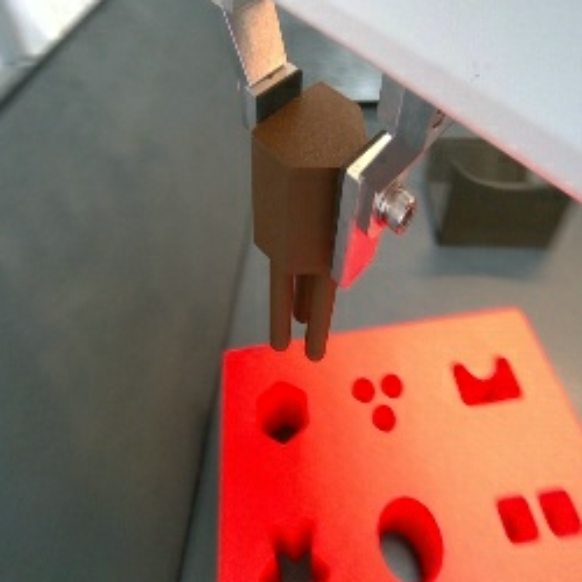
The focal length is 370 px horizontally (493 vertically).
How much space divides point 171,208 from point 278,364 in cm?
15.6

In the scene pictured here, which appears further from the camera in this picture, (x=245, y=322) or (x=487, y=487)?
(x=245, y=322)

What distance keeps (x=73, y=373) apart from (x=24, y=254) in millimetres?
66

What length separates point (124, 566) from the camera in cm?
21.8

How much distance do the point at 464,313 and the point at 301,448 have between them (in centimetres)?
20.3

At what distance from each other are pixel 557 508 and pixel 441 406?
7.6cm

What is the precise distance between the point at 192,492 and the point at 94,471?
0.072 meters

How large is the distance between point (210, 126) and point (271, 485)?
12.33 inches

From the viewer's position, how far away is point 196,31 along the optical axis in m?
0.458

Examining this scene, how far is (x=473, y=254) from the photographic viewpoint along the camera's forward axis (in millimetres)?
385

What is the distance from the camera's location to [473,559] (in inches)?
7.76

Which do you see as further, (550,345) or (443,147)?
(443,147)

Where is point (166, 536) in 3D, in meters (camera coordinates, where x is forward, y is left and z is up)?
(0.242, 0.084, -0.125)

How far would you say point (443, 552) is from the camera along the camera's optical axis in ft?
0.657

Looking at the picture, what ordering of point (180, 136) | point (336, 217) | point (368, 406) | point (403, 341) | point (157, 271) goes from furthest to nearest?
point (180, 136) → point (157, 271) → point (403, 341) → point (368, 406) → point (336, 217)

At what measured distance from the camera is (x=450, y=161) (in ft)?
1.152

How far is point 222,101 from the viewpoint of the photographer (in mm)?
452

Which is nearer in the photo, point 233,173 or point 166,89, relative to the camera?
point 166,89

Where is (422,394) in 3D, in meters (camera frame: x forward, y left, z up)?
(0.250, -0.090, -0.053)

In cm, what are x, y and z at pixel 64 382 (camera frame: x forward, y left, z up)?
(22.5, 14.3, -4.3)

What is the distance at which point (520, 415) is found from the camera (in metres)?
0.238

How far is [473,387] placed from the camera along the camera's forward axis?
260 mm

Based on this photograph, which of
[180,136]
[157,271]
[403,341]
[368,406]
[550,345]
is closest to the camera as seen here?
[368,406]
